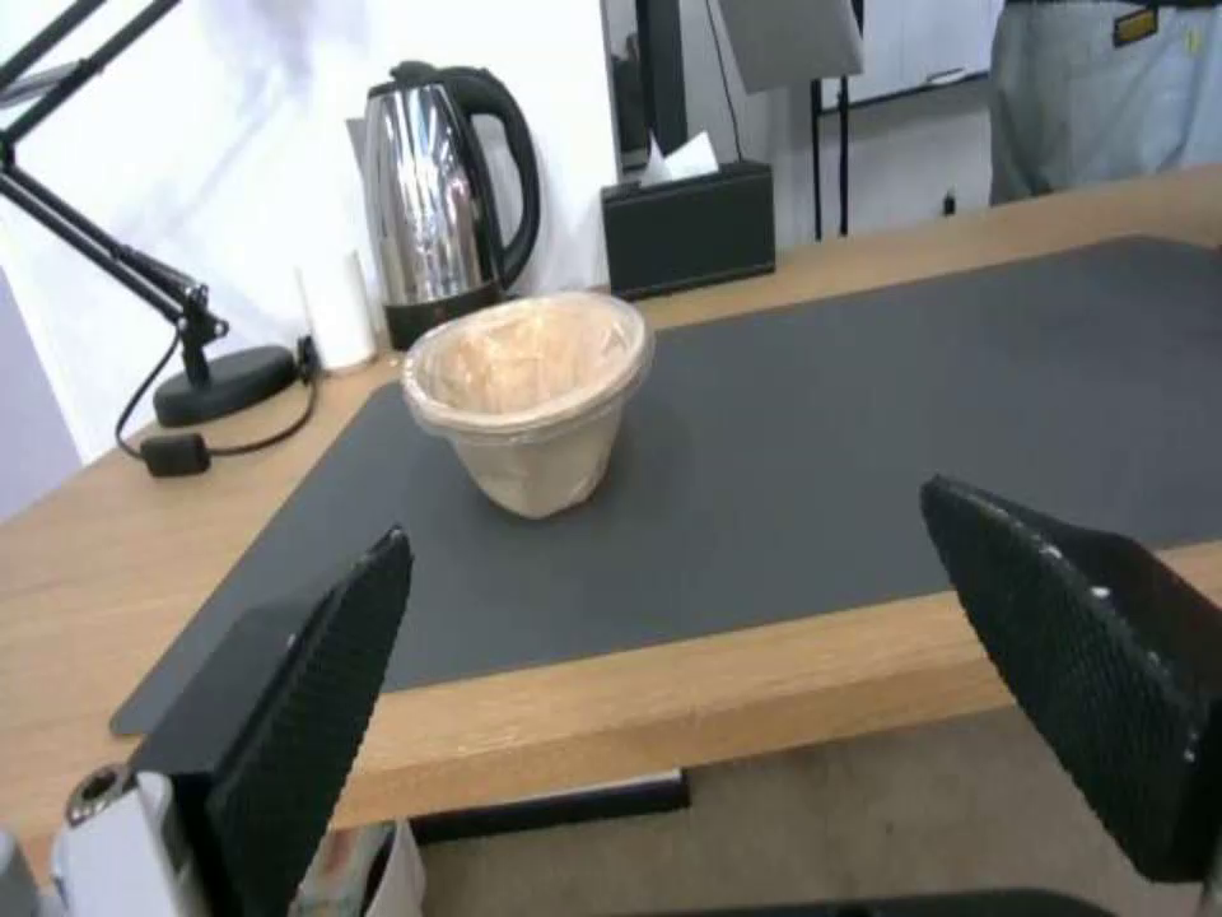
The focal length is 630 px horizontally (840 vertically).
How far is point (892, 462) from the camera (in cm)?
33.4
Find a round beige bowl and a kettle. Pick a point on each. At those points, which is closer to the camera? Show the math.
Round beige bowl: at (528, 380), depth ≈ 45.1 cm
Kettle: at (447, 265), depth ≈ 70.1 cm
Compare the depths: 45.1 < 70.1
Answer: round beige bowl
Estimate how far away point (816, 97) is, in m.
2.460
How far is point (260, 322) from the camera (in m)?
0.869
